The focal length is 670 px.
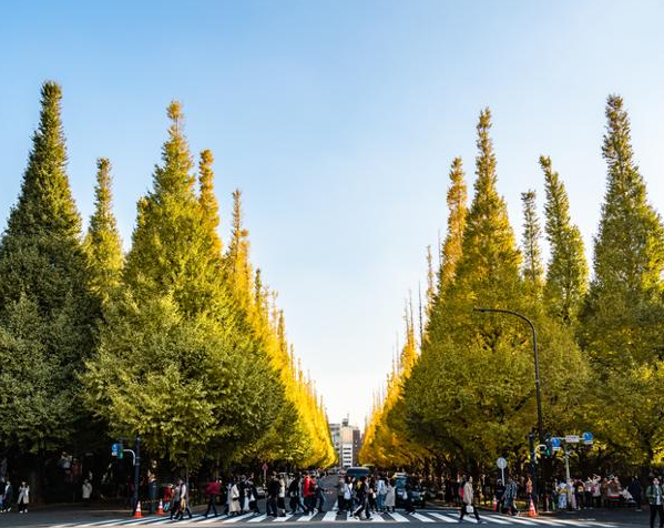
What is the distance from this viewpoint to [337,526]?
20.8 meters

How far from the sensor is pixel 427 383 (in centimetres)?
3610

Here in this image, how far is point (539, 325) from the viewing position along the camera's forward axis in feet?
111

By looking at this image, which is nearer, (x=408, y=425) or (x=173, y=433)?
(x=173, y=433)

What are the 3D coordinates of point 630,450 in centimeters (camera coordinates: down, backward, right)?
(855, -3064, 1365)

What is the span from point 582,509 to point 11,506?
27358 millimetres

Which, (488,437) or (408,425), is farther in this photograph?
(408,425)

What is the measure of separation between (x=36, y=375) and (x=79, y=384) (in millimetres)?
2163

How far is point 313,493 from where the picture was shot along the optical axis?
28598mm

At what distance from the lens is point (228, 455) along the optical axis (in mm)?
33127

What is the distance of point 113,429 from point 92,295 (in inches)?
313

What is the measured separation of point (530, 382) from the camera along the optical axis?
31.7m

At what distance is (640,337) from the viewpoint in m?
32.1

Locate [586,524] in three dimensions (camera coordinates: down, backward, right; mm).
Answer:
(8861, -22835, 8691)

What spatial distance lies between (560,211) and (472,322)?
1664 cm

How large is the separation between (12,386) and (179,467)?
8.38 meters

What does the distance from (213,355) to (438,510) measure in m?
13.3

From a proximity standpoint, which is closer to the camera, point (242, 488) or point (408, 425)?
point (242, 488)

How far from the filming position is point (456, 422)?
34.2 meters

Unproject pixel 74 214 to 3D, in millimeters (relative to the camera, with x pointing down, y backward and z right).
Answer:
(-2615, -35732, -13629)

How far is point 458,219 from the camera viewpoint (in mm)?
48298
